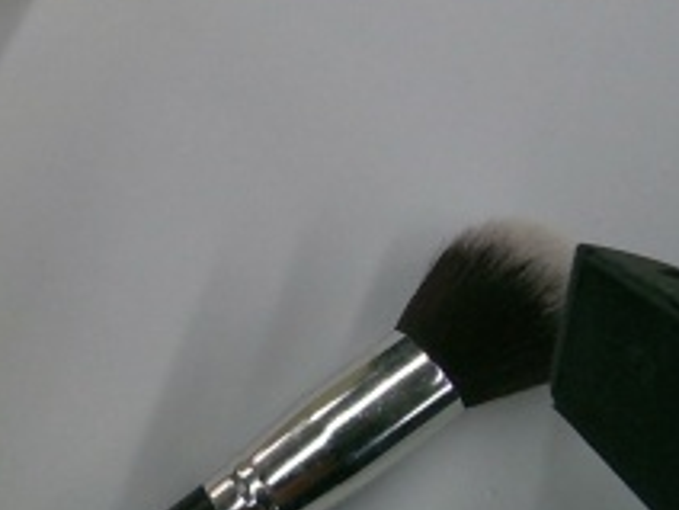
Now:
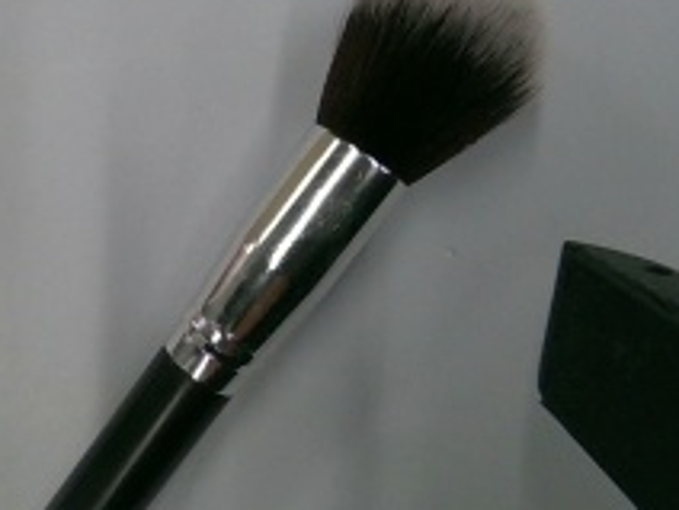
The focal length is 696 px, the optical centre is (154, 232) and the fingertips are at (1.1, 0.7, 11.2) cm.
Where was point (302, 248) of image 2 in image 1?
[357, 426]
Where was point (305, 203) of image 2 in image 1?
[369, 388]
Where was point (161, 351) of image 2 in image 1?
[199, 488]
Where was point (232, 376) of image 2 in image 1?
out of view
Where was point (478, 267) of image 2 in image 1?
out of view
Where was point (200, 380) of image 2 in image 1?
out of view
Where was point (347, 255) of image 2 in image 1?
[396, 451]
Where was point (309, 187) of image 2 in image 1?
[376, 376]
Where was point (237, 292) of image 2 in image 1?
[287, 451]
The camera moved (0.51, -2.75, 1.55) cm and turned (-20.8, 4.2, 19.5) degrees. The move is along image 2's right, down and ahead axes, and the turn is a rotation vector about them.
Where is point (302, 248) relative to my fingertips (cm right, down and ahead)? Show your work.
Match in image 1: (357, 426)
Lens distortion: small
With the camera's turn undone = (357, 426) rotated by (20.8, -4.2, -19.5) degrees = (309, 105)
Parallax in y = 105 − 248 = -143 px
Pixels from centre = 105 − 232 = -127 px
Depth = (focal length × move down − pixels from centre × move ahead) / parallax = (696 × (-2.75) − (-127) × 1.55) / (-143) = (-1914 − (-196.85)) / (-143) = -1717.15 / (-143) = 12.0 cm
Right of the camera = (x − centre x) × depth / focal length = (302 − 154) × 12.0 / 696 = 2.6 cm
Down from the camera = (y − centre y) × depth / focal length = (248 − 232) × 12.0 / 696 = 0.3 cm
From the fingertips = (right, down, depth) − fingertips = (2.6, 0.3, 12.0) − (1.1, 0.7, 11.2) = (1.5, -0.4, 0.8) cm
If I closed now, would that point be between the fingertips? maybe
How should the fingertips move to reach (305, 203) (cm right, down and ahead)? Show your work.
Match in image 1: (369, 388)
Lens distortion: small
With the camera's turn undone = (369, 388) rotated by (20.8, -4.2, -19.5) degrees = (311, 65)
Parallax in y = 65 − 203 = -138 px
Pixels from centre = 65 − 232 = -167 px
Depth = (focal length × move down − pixels from centre × move ahead) / parallax = (696 × (-2.75) − (-167) × 1.55) / (-138) = (-1914 − (-258.85)) / (-138) = -1655.15 / (-138) = 12.0 cm
Right of the camera = (x − centre x) × depth / focal length = (305 − 154) × 12.0 / 696 = 2.6 cm
Down from the camera = (y − centre y) × depth / focal length = (203 − 232) × 12.0 / 696 = -0.5 cm
From the fingertips = (right, down, depth) − fingertips = (2.6, -0.5, 12.0) − (1.1, 0.7, 11.2) = (1.5, -1.2, 0.8) cm
If I closed now, would that point be between the fingertips? maybe
